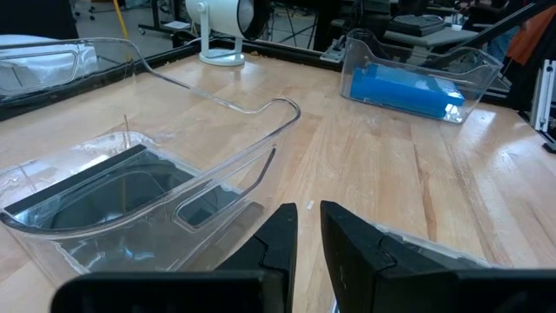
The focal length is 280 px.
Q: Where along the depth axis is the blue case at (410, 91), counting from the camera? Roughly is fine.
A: 52 centimetres
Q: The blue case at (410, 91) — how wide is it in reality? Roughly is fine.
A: 7 centimetres
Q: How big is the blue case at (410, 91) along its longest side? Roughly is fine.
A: 20 centimetres
